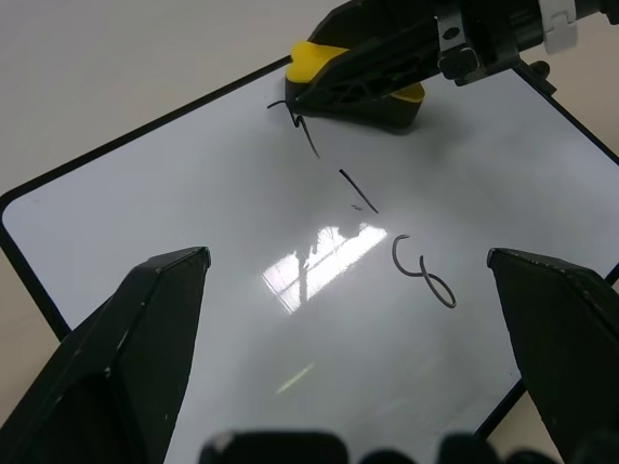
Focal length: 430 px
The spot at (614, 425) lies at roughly 2.4 inches from the camera.
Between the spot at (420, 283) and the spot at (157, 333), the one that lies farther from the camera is the spot at (420, 283).
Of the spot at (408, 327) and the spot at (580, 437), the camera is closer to the spot at (580, 437).
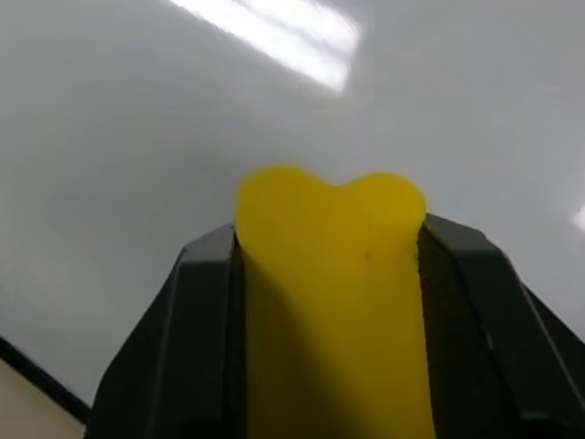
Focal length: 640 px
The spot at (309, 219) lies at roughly 3.8 inches from the camera.
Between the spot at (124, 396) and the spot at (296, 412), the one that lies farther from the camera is the spot at (296, 412).
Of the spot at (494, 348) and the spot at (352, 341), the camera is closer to the spot at (494, 348).
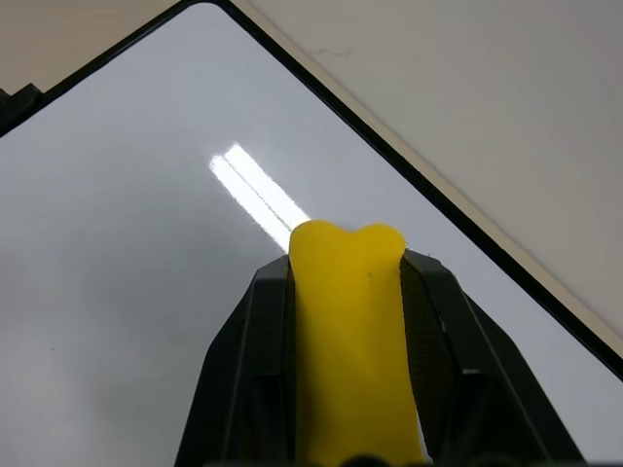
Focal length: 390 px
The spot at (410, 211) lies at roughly 4.5 inches from the camera.
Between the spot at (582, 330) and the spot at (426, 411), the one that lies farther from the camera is the spot at (582, 330).
